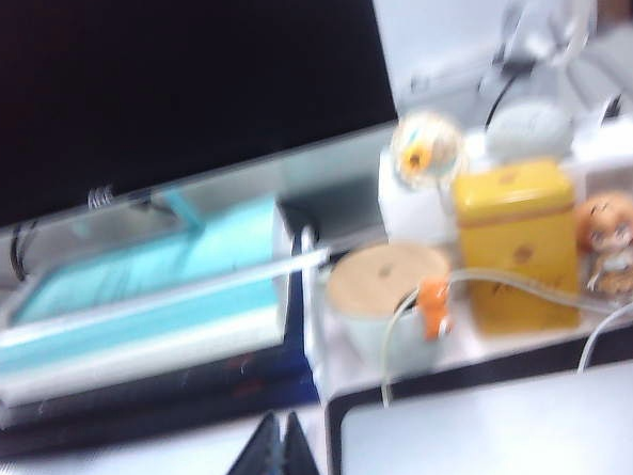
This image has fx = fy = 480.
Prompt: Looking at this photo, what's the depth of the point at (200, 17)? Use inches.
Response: 14.4 in

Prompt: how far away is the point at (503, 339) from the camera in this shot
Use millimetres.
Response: 407 mm

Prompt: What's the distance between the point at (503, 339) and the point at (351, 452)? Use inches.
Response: 6.5 in

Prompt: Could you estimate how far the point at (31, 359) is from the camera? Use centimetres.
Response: 42.2 cm

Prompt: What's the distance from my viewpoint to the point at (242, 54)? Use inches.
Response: 14.9 in

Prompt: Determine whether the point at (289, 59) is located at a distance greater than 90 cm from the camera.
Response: no

